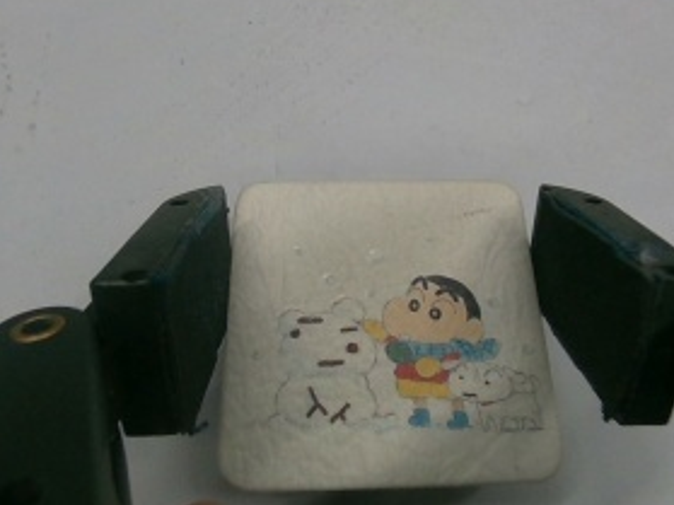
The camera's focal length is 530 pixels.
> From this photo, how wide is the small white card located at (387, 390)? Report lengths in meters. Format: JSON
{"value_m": 0.054}
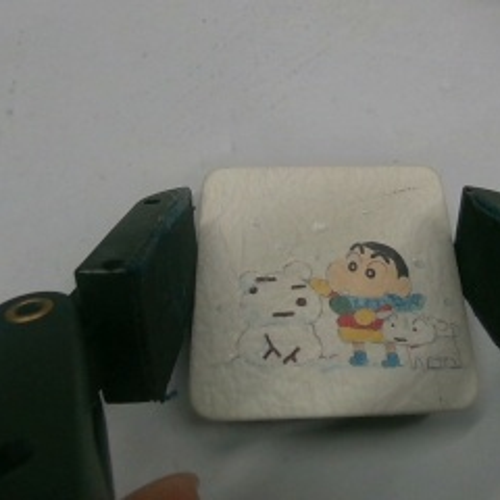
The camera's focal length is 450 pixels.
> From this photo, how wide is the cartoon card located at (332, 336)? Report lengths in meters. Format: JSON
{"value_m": 0.053}
